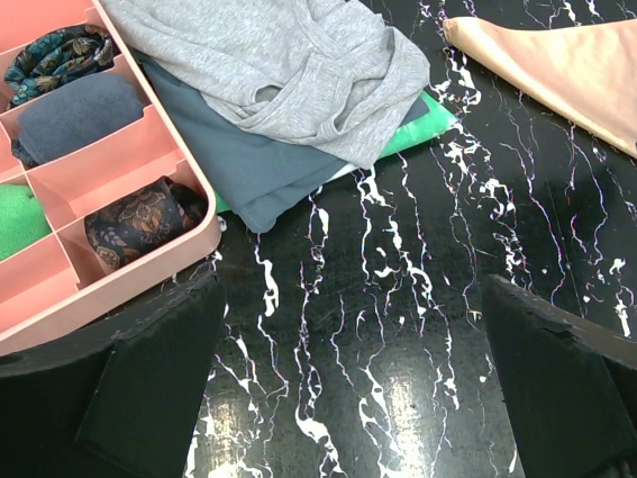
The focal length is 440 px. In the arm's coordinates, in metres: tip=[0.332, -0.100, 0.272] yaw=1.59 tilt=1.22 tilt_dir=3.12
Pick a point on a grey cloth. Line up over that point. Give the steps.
Grey cloth: at (93, 106)
Spot straight below the gripper: (326, 349)
Offset right in the picture ≈ -0.199 m
Offset up in the picture ≈ 0.180 m
Picture right, in the arm's axes = (cos(yaw), sin(yaw)) = (cos(1.59), sin(1.59)) = (-0.019, 1.000)
Picture up, in the arm's axes = (-sin(yaw), cos(yaw)) = (-1.000, -0.019)
Move = offset right · picture right + offset up · picture up = -0.199 · (-0.019, 1.000) + 0.180 · (-1.000, -0.019) = (-0.176, -0.202) m
Target = tip + move = (0.332, -0.100) + (-0.176, -0.202) = (0.156, -0.302) m
Distance to move = √((-0.176)² + (-0.202)²) = 0.268 m
Lined up to begin with (within 0.02 m)? 0.268 ≥ 0.02, so no
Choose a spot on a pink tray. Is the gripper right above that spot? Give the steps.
Pink tray: at (56, 286)
Spot straight below the gripper: (326, 349)
Offset right in the picture ≈ -0.238 m
Offset up in the picture ≈ 0.049 m
Picture right, in the arm's axes = (cos(yaw), sin(yaw)) = (cos(1.59), sin(1.59)) = (-0.019, 1.000)
Picture up, in the arm's axes = (-sin(yaw), cos(yaw)) = (-1.000, -0.019)
Move = offset right · picture right + offset up · picture up = -0.238 · (-0.019, 1.000) + 0.049 · (-1.000, -0.019) = (-0.044, -0.239) m
Target = tip + move = (0.332, -0.100) + (-0.044, -0.239) = (0.288, -0.339) m
Distance to move = √((-0.044)² + (-0.239)²) = 0.243 m
Lined up (within 0.02 m)? 0.243 ≥ 0.02, so no
